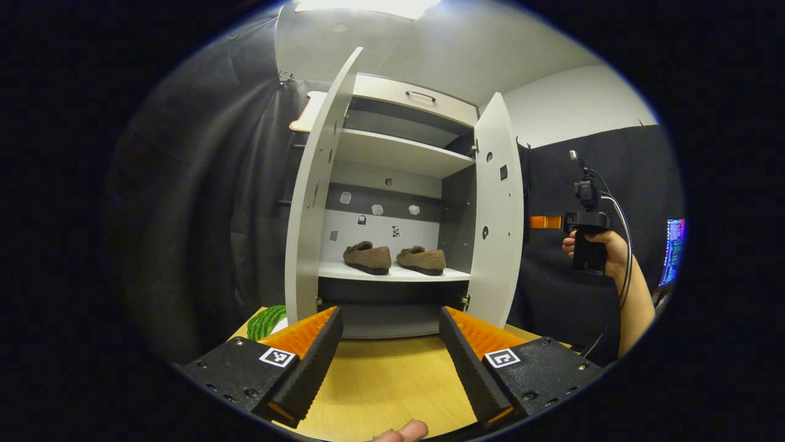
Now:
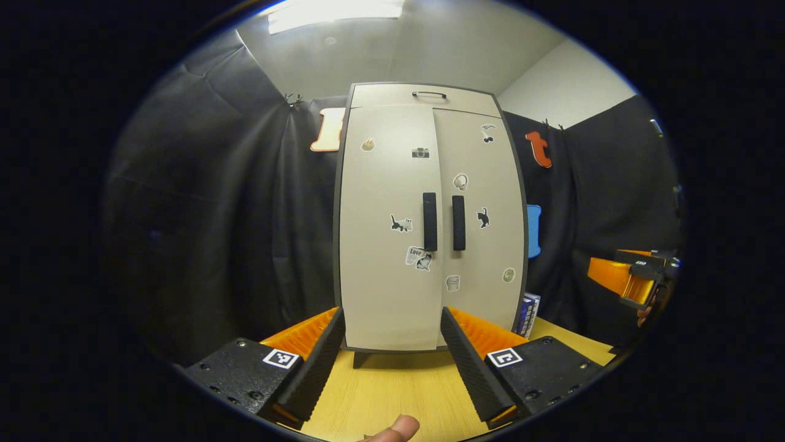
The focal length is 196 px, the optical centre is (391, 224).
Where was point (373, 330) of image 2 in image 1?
hidden
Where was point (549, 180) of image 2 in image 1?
hidden
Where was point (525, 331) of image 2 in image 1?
hidden
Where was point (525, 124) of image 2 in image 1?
hidden
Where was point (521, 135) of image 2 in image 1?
hidden
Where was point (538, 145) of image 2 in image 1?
hidden
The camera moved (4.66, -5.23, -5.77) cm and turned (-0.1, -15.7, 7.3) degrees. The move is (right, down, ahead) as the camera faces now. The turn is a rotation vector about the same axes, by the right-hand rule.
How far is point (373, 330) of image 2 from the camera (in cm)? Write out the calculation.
In image 1: hidden, so can't triangulate
Estimated depth ≈ 43.2 cm
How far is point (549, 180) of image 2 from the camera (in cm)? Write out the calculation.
In image 1: hidden, so can't triangulate
Estimated depth ≈ 77.2 cm
